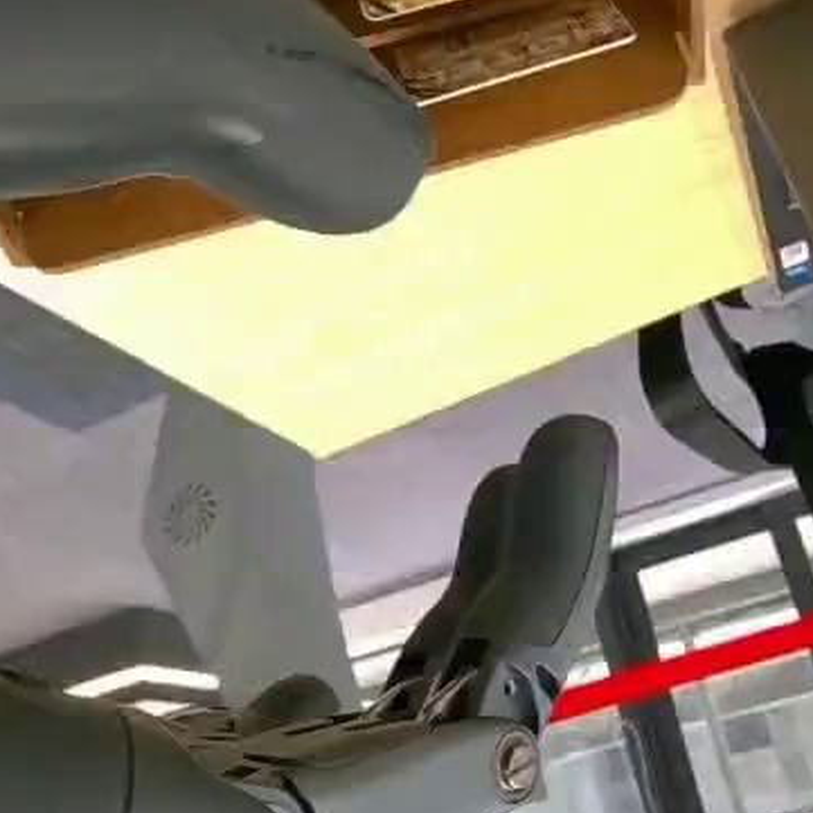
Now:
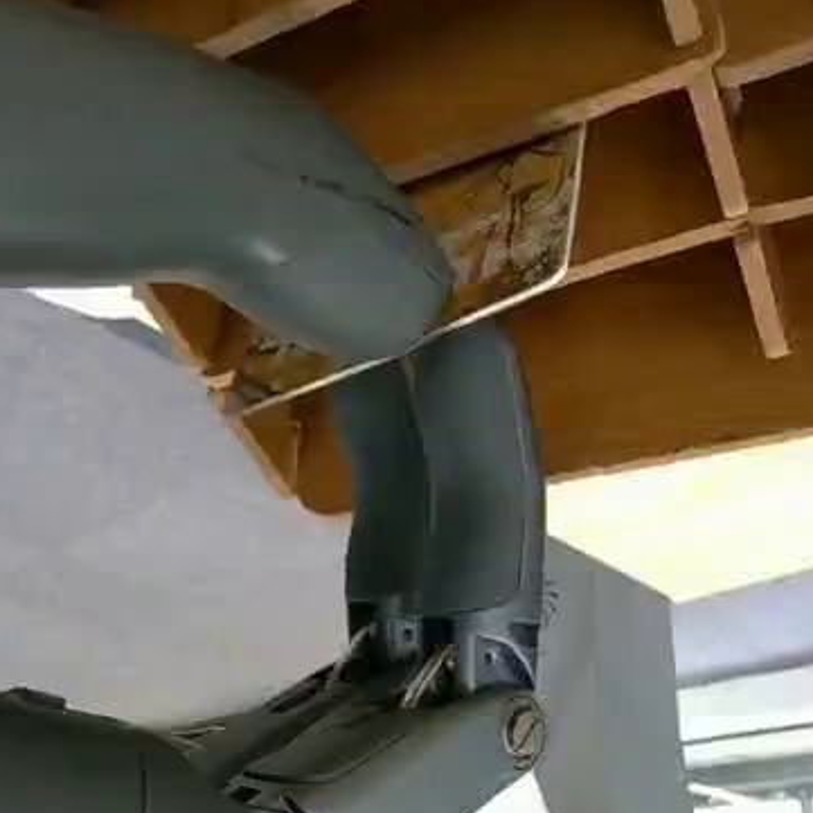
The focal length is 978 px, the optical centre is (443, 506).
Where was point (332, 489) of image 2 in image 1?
[55, 251]
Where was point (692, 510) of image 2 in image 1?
[325, 364]
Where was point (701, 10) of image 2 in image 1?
out of view
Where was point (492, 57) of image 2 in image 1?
out of view
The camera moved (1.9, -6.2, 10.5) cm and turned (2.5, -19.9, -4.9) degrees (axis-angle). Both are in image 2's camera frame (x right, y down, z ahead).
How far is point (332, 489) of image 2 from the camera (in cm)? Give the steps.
In image 1: (55, 251)
Lens distortion: small
Corrected for the turn = (55, 251) rotated by (-2.5, 19.9, 4.9) degrees = (434, 296)
Disparity in y = 296 - 489 = -193 px
Pixels from centre = 296 - 506 = -210 px
Depth = (focal length · move down - pixels from centre · move ahead) / disparity = (978 · (-6.2) - (-210) · 10.5) / (-193) = (-6063.6 - (-2205)) / (-193) = -3858.6 / (-193) = 20.0 cm
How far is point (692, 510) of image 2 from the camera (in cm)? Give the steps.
In image 1: (325, 364)
Lens distortion: small
Corrected for the turn = (325, 364) rotated by (-2.5, 19.9, 4.9) degrees = (680, 410)
Disparity in y = 410 - 510 = -100 px
Pixels from centre = 410 - 506 = -96 px
Depth = (focal length · move down - pixels from centre · move ahead) / disparity = (978 · (-6.2) - (-96) · 10.5) / (-100) = (-6063.6 - (-1008)) / (-100) = -5055.6 / (-100) = 50.6 cm
